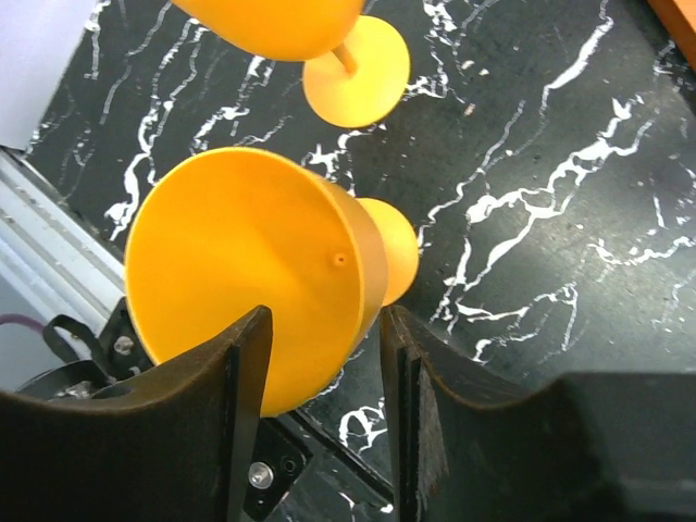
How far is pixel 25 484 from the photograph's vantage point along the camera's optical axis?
0.131ft

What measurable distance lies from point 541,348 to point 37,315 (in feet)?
1.374

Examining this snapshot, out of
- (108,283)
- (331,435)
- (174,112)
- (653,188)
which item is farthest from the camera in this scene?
(108,283)

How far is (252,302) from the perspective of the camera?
0.181m

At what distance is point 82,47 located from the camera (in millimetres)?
357

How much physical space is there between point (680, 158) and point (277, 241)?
228 mm

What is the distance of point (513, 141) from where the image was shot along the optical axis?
262 millimetres

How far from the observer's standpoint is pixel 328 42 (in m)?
0.187

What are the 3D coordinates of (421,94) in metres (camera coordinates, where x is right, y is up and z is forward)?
(0.047, 0.111, 0.277)

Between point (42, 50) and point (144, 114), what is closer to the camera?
point (144, 114)

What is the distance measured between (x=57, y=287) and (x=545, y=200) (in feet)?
1.311

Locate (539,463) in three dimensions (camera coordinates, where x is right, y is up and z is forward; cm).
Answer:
(1.9, -2.0, 4.3)

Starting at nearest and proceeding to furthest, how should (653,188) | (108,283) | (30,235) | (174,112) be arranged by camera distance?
(653,188) → (174,112) → (108,283) → (30,235)

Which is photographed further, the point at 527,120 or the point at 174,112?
the point at 174,112

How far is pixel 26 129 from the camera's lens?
0.385 meters

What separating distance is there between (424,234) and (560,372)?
0.118 m

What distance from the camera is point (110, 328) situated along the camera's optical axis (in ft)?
1.145

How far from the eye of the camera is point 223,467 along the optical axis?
9.3 centimetres

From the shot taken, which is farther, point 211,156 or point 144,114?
point 144,114

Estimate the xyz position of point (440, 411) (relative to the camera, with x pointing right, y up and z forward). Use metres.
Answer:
(0.015, -0.023, 0.068)

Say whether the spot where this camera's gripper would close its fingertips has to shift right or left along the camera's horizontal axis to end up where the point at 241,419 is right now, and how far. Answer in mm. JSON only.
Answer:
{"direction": "left", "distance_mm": 19}

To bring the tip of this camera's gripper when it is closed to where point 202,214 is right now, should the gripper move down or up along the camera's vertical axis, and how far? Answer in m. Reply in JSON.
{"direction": "up", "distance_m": 0.035}

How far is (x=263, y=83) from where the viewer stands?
0.309 m

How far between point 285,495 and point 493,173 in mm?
267

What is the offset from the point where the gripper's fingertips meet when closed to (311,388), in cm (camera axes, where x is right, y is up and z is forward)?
(-0.5, -2.6, -0.1)

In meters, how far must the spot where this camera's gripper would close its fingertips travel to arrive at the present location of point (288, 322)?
0.043
